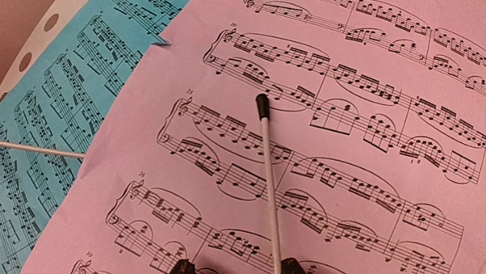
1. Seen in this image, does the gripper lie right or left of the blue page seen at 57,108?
right
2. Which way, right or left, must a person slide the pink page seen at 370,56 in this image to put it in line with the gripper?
left
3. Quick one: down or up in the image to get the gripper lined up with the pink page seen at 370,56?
up
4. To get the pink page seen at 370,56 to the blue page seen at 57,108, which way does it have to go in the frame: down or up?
down
